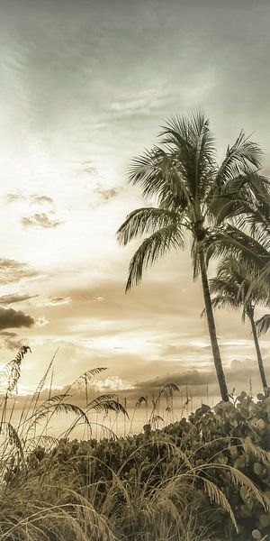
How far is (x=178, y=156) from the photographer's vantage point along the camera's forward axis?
14195 mm

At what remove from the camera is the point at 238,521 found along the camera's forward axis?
4.41 m

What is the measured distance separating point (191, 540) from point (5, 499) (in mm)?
1390

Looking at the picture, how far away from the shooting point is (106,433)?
534 cm

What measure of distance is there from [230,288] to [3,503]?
2133 centimetres

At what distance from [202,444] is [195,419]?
1.66 ft

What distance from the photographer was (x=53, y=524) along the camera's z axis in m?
3.60

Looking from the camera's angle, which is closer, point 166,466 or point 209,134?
point 166,466

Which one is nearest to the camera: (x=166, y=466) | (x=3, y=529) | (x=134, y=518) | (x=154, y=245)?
(x=3, y=529)

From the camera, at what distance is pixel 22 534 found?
3.55 meters

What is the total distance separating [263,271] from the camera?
1328cm

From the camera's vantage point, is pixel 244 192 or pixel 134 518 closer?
pixel 134 518

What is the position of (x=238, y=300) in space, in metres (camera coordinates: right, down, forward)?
(4.24, 1.23, 22.58)

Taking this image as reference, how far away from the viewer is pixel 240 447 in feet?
15.4

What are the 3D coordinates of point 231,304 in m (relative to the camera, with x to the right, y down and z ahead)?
(4.59, 1.60, 26.30)

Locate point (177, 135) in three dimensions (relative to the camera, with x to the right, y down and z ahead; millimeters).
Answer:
(1107, -3485, 14344)

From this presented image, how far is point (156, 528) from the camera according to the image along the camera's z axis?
162 inches

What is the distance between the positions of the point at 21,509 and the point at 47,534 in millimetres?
256

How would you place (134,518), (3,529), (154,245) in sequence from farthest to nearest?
1. (154,245)
2. (134,518)
3. (3,529)

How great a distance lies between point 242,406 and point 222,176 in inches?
396

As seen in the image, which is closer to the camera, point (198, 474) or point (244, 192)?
point (198, 474)

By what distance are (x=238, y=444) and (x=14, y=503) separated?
6.52 ft

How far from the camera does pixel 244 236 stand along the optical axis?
49.2ft
